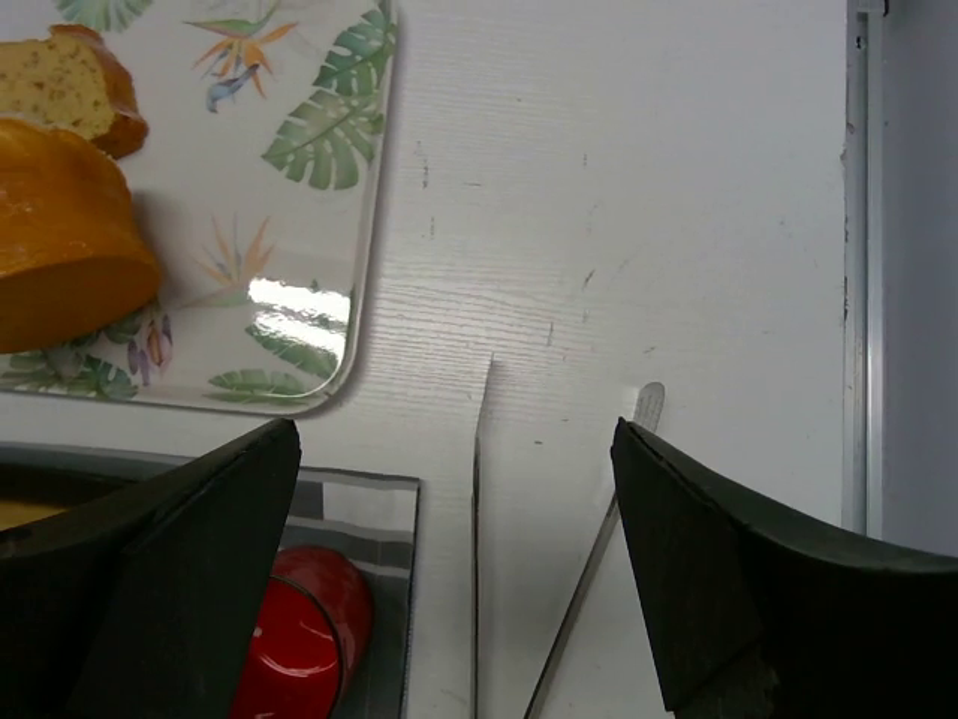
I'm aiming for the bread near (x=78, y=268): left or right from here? left
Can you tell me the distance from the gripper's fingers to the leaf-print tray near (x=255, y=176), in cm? 30.9 centimetres
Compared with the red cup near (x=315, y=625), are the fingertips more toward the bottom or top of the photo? top
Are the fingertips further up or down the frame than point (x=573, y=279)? down
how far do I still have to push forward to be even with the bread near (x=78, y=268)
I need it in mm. 142 millimetres
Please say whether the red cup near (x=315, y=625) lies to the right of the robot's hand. no
